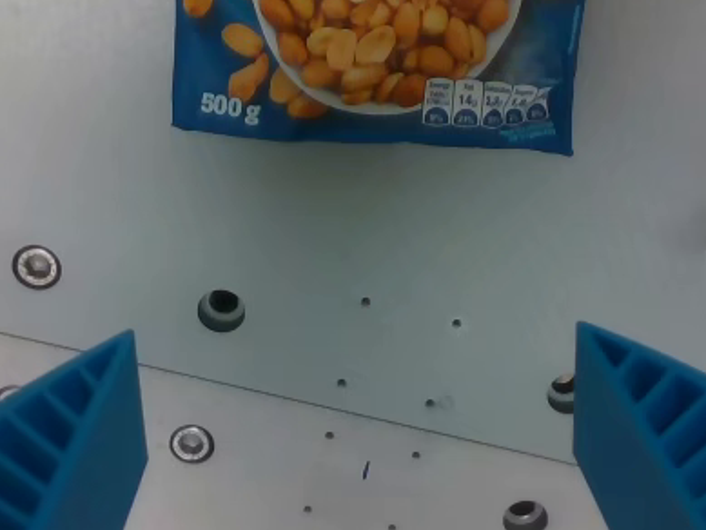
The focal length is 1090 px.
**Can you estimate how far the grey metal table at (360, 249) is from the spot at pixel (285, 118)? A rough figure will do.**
The spot at pixel (285, 118) and the grey metal table at (360, 249) are 5 cm apart.

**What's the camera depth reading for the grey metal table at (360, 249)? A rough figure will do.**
Looking through the camera, the grey metal table at (360, 249) is about 34 cm away.

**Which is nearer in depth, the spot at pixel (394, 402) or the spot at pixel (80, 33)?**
Weighing the spot at pixel (394, 402) against the spot at pixel (80, 33) for camera distance, the nearer is the spot at pixel (80, 33).

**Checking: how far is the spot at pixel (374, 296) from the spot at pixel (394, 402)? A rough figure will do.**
The distance of the spot at pixel (374, 296) from the spot at pixel (394, 402) is about 4 cm.

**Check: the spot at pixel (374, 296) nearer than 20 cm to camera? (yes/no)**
No.

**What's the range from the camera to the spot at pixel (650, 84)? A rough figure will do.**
In this image, the depth of the spot at pixel (650, 84) is roughly 32 cm.

